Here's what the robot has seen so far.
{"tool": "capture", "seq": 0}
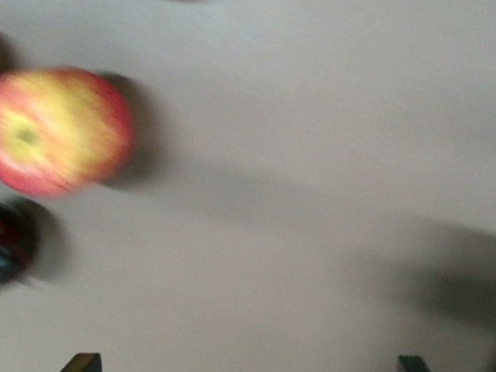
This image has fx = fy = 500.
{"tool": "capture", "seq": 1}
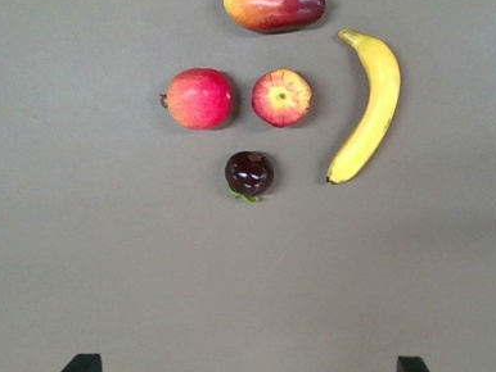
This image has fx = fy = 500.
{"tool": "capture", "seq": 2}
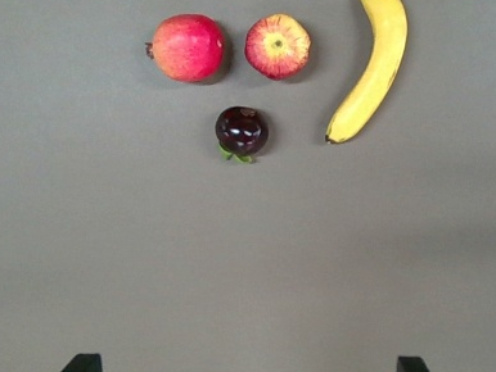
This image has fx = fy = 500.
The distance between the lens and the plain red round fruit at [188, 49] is 53.8 centimetres.
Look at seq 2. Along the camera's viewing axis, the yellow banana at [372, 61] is 55.0 centimetres out.
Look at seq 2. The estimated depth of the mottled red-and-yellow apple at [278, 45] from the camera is 53.2 centimetres.
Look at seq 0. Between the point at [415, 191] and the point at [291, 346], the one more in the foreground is the point at [415, 191].
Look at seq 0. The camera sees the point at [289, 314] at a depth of 31.4 centimetres.
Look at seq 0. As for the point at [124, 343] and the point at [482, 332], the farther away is the point at [124, 343].
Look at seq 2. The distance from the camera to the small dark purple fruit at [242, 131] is 56.3 centimetres.
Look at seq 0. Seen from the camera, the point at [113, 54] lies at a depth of 30.5 centimetres.
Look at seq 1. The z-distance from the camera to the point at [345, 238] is 66.0 centimetres.
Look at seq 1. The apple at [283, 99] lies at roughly 58.2 centimetres from the camera.
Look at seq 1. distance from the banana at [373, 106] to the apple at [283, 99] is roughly 11.1 centimetres
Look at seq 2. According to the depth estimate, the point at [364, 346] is 63.9 centimetres from the camera.
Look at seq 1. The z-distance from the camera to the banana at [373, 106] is 59.5 centimetres.
